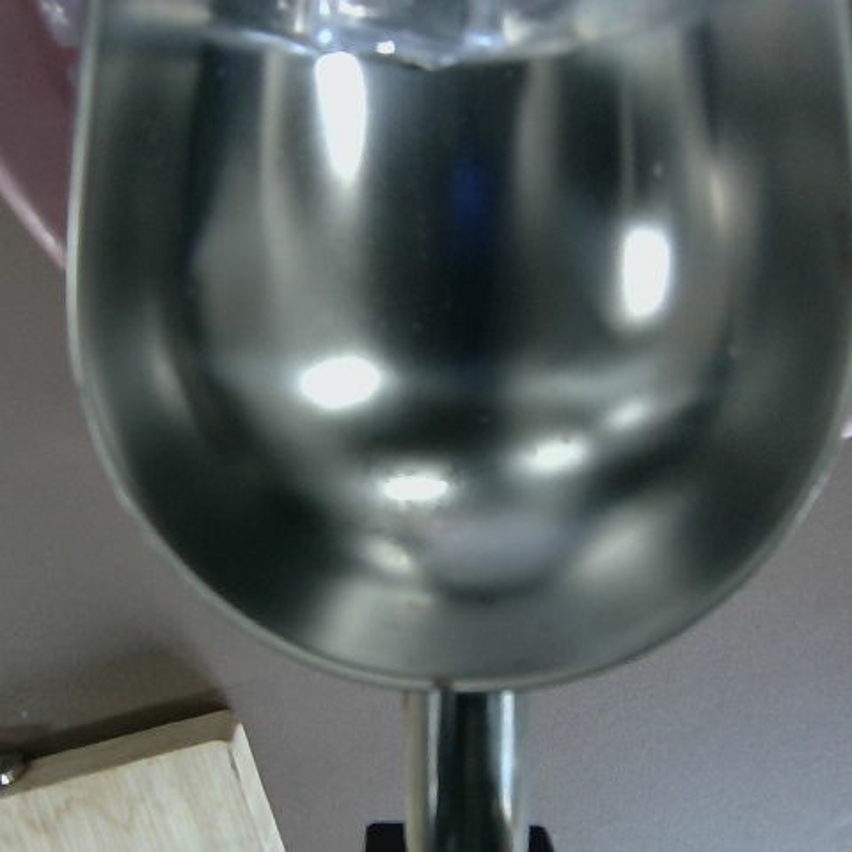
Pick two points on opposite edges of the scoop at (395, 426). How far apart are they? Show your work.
True size: about 9.4 cm
Edge pixels: (91, 426), (842, 426)
Size in pixels = 842 - 91 = 751 px
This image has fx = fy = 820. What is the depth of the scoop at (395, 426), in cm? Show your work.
Distance from the camera = focal length * true size / size in pixels = 820 * 9.4 / 751 = 10.3 cm
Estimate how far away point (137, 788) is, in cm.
21.9
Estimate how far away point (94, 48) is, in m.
0.106
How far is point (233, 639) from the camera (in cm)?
23.1
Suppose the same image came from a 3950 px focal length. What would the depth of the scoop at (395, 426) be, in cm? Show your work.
Distance from the camera = focal length * true size / size in pixels = 3950 * 9.4 / 751 = 49.4 cm
